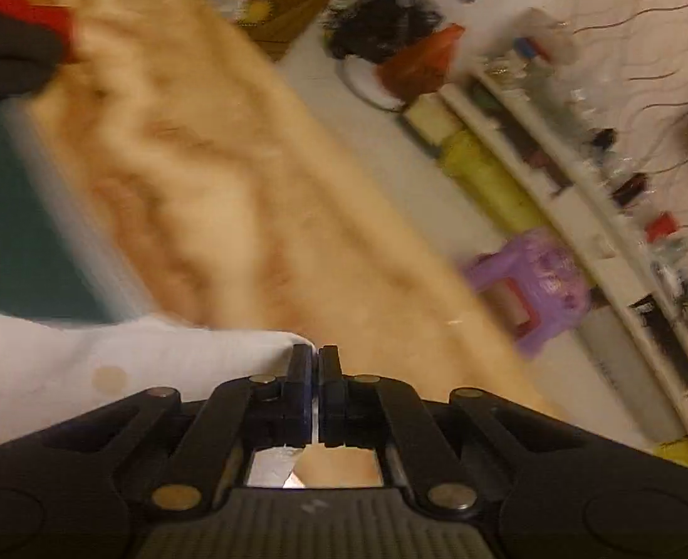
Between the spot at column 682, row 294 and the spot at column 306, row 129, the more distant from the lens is the spot at column 682, row 294.
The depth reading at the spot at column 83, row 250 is 0.22 m.
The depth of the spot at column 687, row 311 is 1.35 m.
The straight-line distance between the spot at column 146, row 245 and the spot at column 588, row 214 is 1.48 m.
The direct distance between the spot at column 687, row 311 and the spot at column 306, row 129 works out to 1.60 m.
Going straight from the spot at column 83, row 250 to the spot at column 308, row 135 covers 0.24 m.
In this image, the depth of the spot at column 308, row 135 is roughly 0.41 m.
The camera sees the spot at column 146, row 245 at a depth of 0.26 m.
